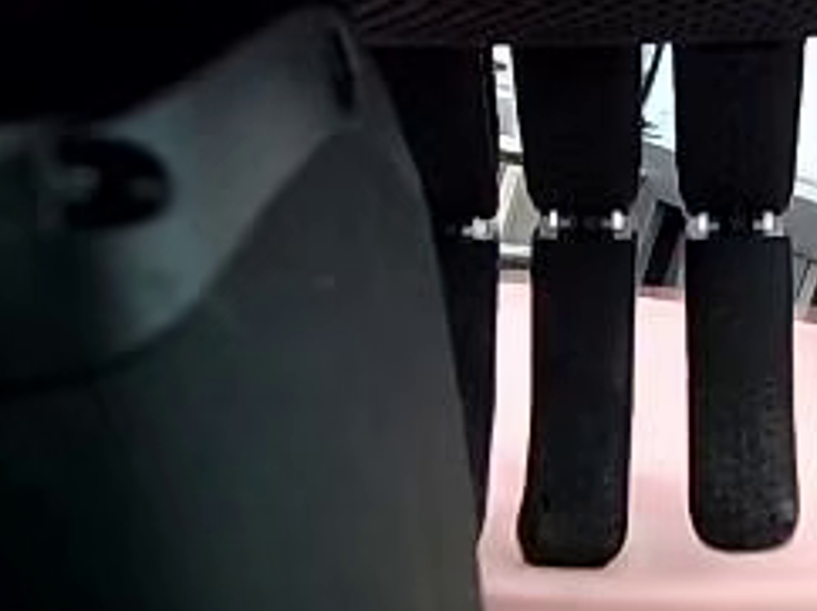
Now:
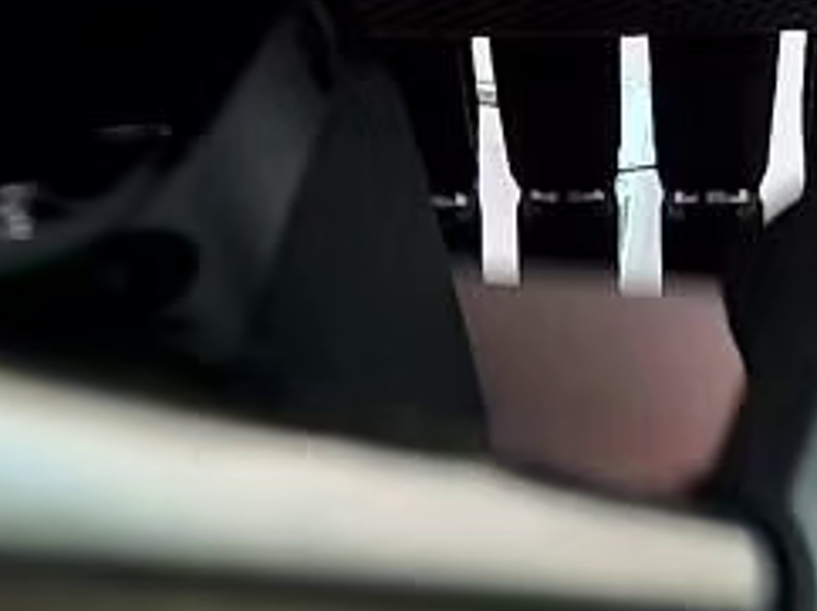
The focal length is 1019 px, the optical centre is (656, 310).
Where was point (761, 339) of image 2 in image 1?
moved
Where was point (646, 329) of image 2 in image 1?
out of view
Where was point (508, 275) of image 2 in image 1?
out of view
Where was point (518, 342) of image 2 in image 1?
out of view
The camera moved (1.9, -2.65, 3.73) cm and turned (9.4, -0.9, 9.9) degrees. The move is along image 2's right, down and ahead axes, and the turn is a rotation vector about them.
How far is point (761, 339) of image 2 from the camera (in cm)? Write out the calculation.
Same point in image 1: it moved, so can't triangulate
Depth by eye ≈ 6.1 cm
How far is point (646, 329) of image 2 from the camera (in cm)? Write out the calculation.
Same point in image 1: out of view, so can't triangulate
Depth by eye ≈ 10.1 cm
